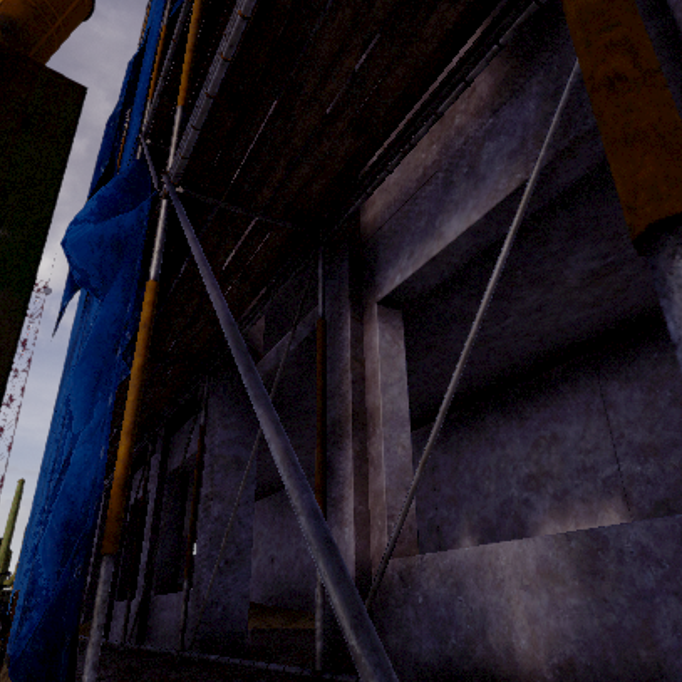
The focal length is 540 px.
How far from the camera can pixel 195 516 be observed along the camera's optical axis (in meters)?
7.92

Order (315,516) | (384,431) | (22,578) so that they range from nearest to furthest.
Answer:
1. (315,516)
2. (384,431)
3. (22,578)

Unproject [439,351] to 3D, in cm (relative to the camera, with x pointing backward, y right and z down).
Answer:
(-725, 139, 14)

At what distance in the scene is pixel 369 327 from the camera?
503 cm

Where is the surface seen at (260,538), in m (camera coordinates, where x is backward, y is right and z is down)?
(-17.35, -2.34, 6.11)

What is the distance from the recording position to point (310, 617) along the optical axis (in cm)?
1287

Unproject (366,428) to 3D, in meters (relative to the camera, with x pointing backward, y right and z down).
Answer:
(-4.73, 0.25, 0.76)

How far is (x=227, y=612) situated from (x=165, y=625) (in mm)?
2621

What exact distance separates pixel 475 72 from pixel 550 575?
3.26 m

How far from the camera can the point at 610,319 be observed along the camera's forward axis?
6.40 m

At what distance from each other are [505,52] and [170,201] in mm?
3078

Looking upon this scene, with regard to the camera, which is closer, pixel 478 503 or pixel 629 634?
pixel 629 634

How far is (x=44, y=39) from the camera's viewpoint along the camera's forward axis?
306 cm

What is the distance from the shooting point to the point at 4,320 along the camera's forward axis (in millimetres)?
1022

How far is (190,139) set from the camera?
4315 mm

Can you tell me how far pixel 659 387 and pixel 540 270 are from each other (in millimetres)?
2547

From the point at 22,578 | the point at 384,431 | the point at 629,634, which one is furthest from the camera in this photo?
the point at 22,578

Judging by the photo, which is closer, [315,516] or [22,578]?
[315,516]

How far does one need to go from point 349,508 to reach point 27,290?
147 inches

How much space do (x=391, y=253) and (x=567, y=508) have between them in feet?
15.8

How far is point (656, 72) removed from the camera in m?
0.61

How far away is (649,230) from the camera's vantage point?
21.5 inches

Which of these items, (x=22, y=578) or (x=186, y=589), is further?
(x=22, y=578)
